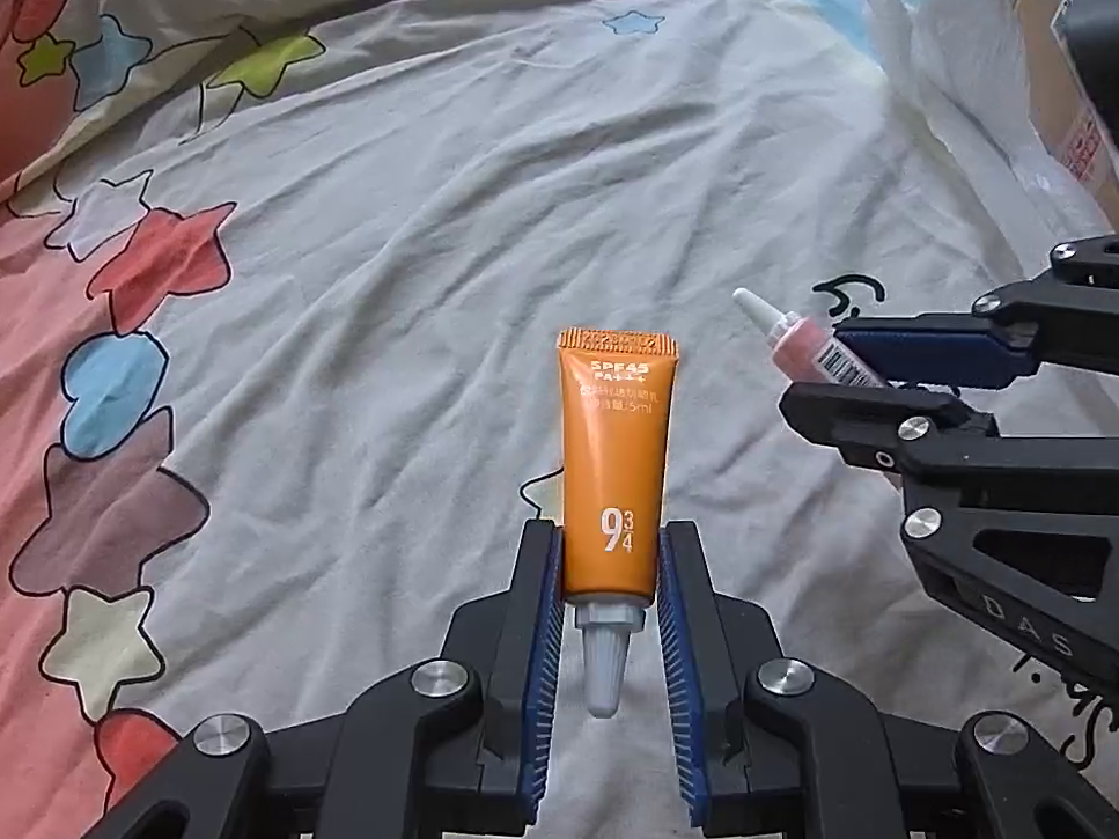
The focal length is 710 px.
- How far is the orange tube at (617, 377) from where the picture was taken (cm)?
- 13.5 cm
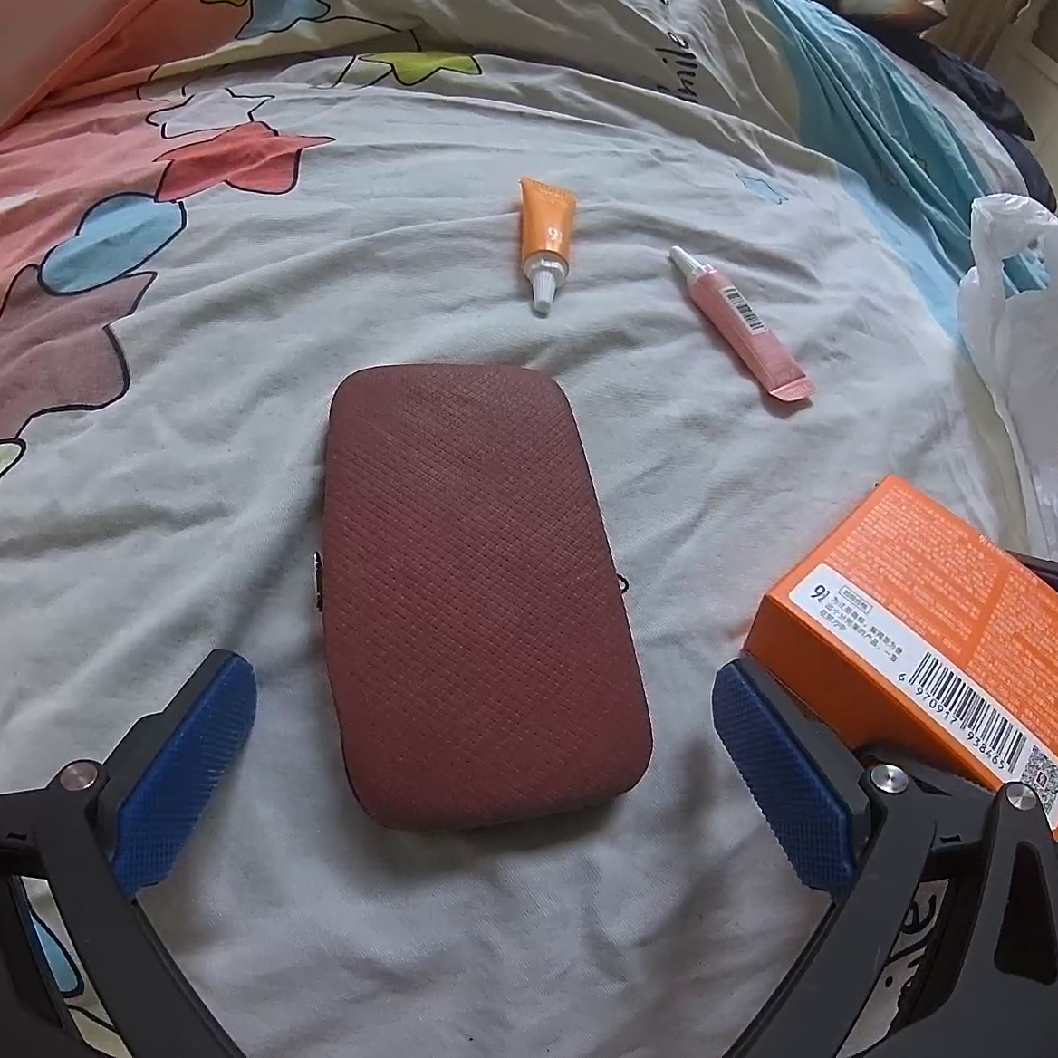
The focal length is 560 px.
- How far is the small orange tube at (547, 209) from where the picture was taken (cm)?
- 18.2 cm
